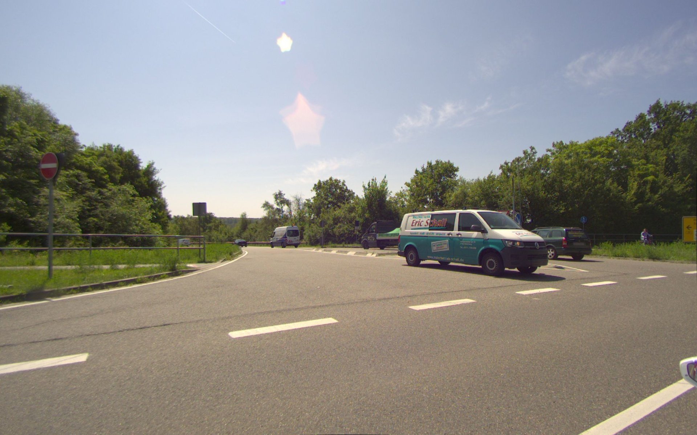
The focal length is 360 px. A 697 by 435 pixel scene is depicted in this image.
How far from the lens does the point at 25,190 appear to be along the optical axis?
20.3 m

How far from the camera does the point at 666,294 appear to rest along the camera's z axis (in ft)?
24.3

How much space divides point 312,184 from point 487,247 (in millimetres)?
47125

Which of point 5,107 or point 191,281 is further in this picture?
point 5,107

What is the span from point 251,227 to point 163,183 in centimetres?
3854

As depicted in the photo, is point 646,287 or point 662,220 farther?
point 662,220

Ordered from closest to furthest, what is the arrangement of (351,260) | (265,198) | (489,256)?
(489,256)
(351,260)
(265,198)

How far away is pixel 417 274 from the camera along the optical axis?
9.67 metres

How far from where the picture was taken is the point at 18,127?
22528 mm

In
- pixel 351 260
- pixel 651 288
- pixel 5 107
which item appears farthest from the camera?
pixel 5 107

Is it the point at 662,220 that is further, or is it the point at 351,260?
the point at 662,220

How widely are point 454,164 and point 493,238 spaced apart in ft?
121

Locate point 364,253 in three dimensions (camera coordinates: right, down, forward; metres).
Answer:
(0.75, 1.76, 19.69)

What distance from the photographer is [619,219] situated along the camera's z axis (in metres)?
35.1

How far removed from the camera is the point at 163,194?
42.6 meters

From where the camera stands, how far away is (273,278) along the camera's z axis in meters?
8.87

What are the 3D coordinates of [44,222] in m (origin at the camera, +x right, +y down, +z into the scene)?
(-16.90, 0.14, 19.67)

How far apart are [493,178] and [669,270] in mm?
28878

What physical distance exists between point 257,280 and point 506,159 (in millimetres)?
41083

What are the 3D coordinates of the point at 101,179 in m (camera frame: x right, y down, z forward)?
(-21.32, -3.35, 30.47)

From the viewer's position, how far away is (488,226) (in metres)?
10.3

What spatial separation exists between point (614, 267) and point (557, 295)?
6671 mm

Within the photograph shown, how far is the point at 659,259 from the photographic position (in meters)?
15.1
